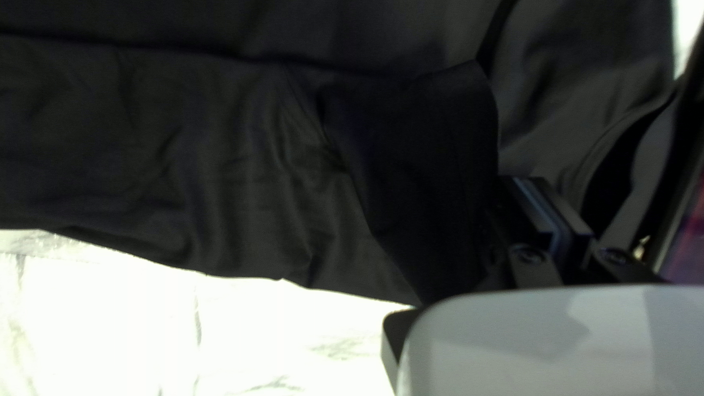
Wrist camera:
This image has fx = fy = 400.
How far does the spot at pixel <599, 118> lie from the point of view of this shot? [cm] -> 25.1 cm
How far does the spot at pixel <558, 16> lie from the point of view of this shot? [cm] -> 24.2 cm
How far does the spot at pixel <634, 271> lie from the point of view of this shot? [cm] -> 10.3 cm
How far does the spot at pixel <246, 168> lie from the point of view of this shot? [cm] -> 25.8 cm
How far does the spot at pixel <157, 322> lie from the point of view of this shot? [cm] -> 30.2 cm
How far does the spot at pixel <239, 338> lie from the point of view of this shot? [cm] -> 31.0 cm
